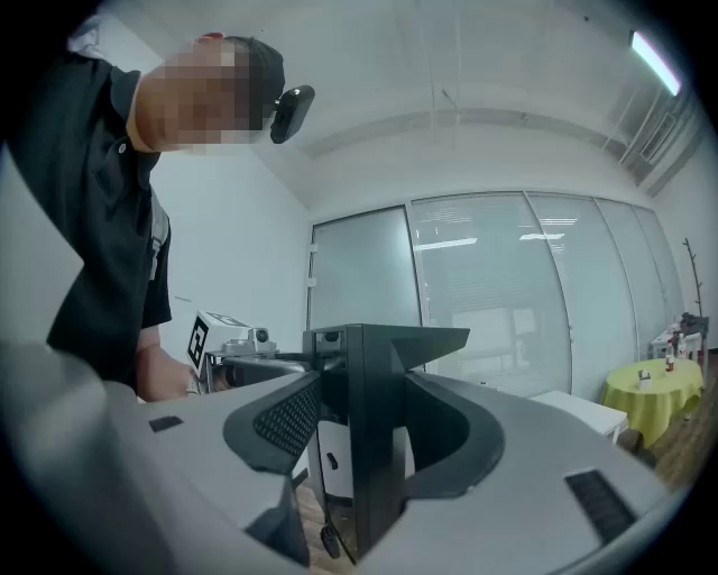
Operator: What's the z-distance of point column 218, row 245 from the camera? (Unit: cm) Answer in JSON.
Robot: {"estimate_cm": 72.7}
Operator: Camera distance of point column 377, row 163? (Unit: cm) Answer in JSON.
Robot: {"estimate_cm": 157.8}
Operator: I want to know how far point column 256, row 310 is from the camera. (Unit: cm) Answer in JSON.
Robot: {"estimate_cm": 93.2}
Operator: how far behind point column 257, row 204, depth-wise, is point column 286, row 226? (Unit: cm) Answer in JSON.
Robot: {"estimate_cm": 28.6}
